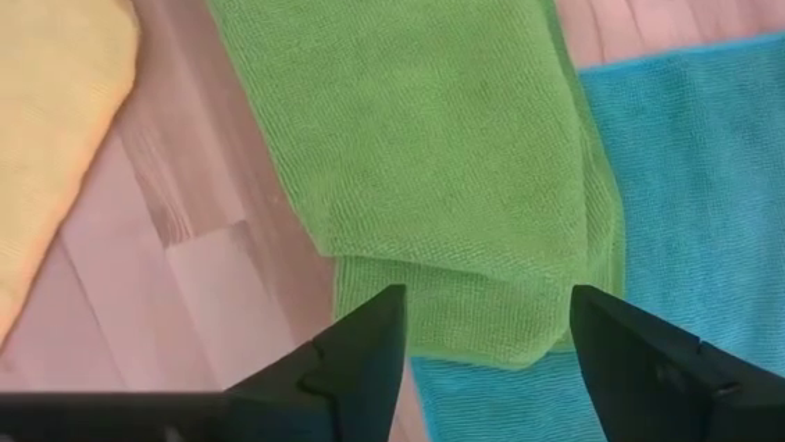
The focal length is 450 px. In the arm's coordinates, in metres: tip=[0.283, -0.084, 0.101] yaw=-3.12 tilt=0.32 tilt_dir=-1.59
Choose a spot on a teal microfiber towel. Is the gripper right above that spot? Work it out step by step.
Teal microfiber towel: pixel (742, 123)
Where the gripper would land: (470, 263)
Gap right in the image ≈ 0.136 m
Gap up in the image ≈ 0.064 m
Image right, in the arm's axes = (cos(yaw), sin(yaw)) = (cos(-3.12), sin(-3.12)) = (-1.000, -0.022)
Image up, in the arm's axes = (-sin(yaw), cos(yaw)) = (0.022, -1.000)
Move = gap right × image right + gap up × image up = 0.136 × (-1.000, -0.022) + 0.064 × (0.022, -1.000) = (-0.135, -0.067) m
Goal = tip + move = (0.283, -0.084) + (-0.135, -0.067) = (0.148, -0.151) m
Length of the move = √((-0.135)² + (-0.067)²) = 0.151 m
Lined up (within 0.02 m)? 0.151 ≥ 0.02, so no
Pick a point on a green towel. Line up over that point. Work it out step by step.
Green towel: pixel (403, 66)
Where the gripper would land: (470, 263)
Gap right in the image ≈ -0.028 m
Gap up in the image ≈ 0.082 m
Image right, in the arm's axes = (cos(yaw), sin(yaw)) = (cos(-3.12), sin(-3.12)) = (-1.000, -0.022)
Image up, in the arm's axes = (-sin(yaw), cos(yaw)) = (0.022, -1.000)
Move = gap right × image right + gap up × image up = -0.028 × (-1.000, -0.022) + 0.082 × (0.022, -1.000) = (0.030, -0.081) m
Goal = tip + move = (0.283, -0.084) + (0.030, -0.081) = (0.313, -0.165) m
Length of the move = √(0.030² + (-0.081)²) = 0.086 m
Lined up already (within 0.02 m)? 0.086 ≥ 0.02, so no
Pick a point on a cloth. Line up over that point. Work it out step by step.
Cloth: pixel (70, 31)
Where the gripper would land: (470, 263)
Gap right in the image ≈ -0.185 m
Gap up in the image ≈ 0.102 m
Image right, in the arm's axes = (cos(yaw), sin(yaw)) = (cos(-3.12), sin(-3.12)) = (-1.000, -0.022)
Image up, in the arm's axes = (-sin(yaw), cos(yaw)) = (0.022, -1.000)
Move = gap right × image right + gap up × image up = -0.185 × (-1.000, -0.022) + 0.102 × (0.022, -1.000) = (0.187, -0.098) m
Goal = tip + move = (0.283, -0.084) + (0.187, -0.098) = (0.470, -0.182) m
Length of the move = √(0.187² + (-0.098)²) = 0.211 m
Lined up already (within 0.02 m)? 0.211 ≥ 0.02, so no
